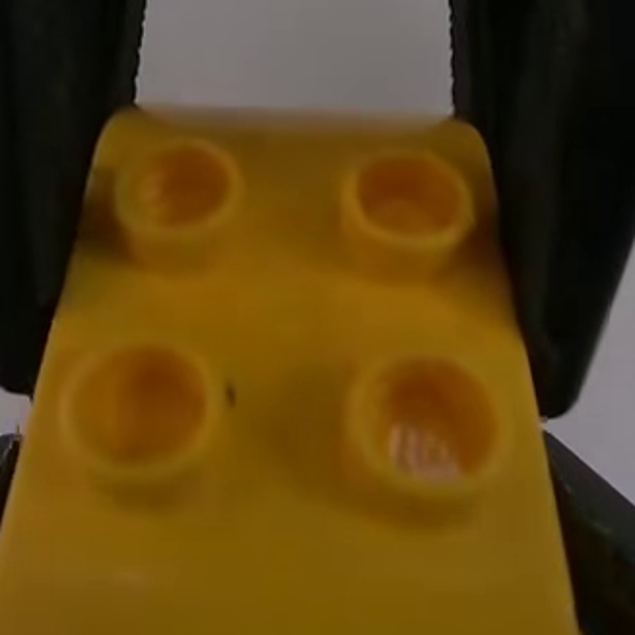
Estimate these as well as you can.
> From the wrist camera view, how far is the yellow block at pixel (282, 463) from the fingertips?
roughly 1.8 in
